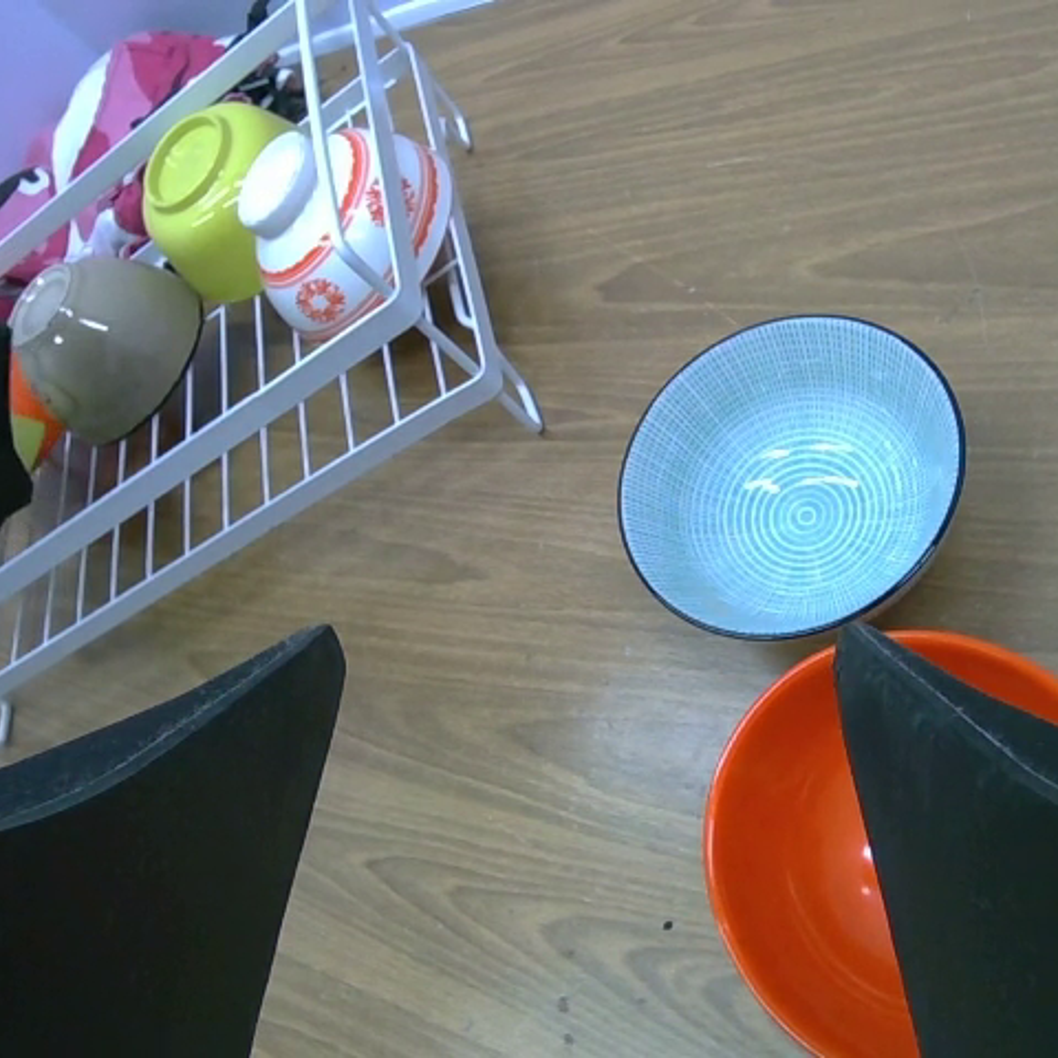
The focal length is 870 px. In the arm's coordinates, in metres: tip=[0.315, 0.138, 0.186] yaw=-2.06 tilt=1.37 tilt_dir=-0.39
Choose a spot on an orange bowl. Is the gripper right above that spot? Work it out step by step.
Orange bowl: pixel (792, 880)
Where the gripper would land: (807, 785)
Offset right in the image ≈ -0.008 m
Offset up in the image ≈ -0.026 m
Image right, in the arm's axes = (cos(yaw), sin(yaw)) = (cos(-2.06), sin(-2.06)) = (-0.470, -0.883)
Image up, in the arm's axes = (-sin(yaw), cos(yaw)) = (0.883, -0.470)
Move = offset right * image right + offset up * image up = -0.008 * (-0.470, -0.883) + (-0.026) * (0.883, -0.470) = (-0.019, 0.019) m
Target = tip + move = (0.315, 0.138) + (-0.019, 0.019) = (0.296, 0.157) m
Length of the move = sqrt((-0.019)^2 + 0.019^2) = 0.027 m
Lined up (within 0.02 m)? 0.027 >= 0.02, so no
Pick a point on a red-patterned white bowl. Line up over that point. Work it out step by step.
Red-patterned white bowl: pixel (316, 292)
Where the gripper would land: (807, 785)
Offset right in the image ≈ -0.185 m
Offset up in the image ≈ 0.229 m
Image right, in the arm's axes = (cos(yaw), sin(yaw)) = (cos(-2.06), sin(-2.06)) = (-0.470, -0.883)
Image up, in the arm's axes = (-sin(yaw), cos(yaw)) = (0.883, -0.470)
Move = offset right * image right + offset up * image up = -0.185 * (-0.470, -0.883) + 0.229 * (0.883, -0.470) = (0.289, 0.056) m
Target = tip + move = (0.315, 0.138) + (0.289, 0.056) = (0.604, 0.194) m
Length of the move = sqrt(0.289^2 + 0.056^2) = 0.294 m
Lined up before moving (within 0.02 m)? 0.294 >= 0.02, so no
